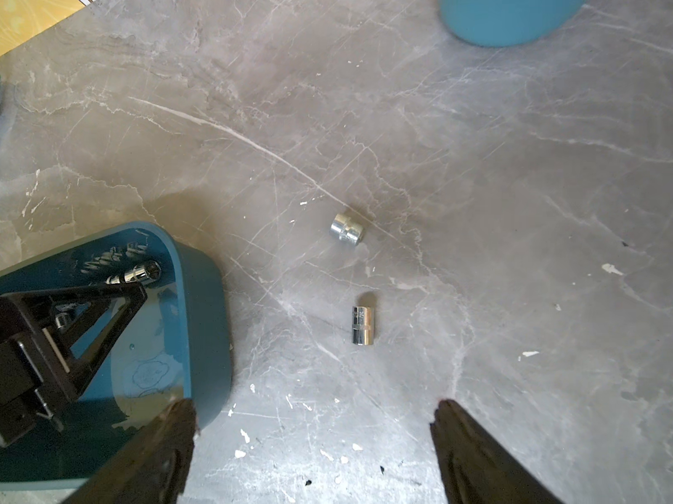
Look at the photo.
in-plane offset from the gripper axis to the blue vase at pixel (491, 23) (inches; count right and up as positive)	5, 5
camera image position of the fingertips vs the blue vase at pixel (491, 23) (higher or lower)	lower
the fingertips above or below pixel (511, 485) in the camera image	above
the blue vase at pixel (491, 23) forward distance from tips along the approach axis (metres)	0.18
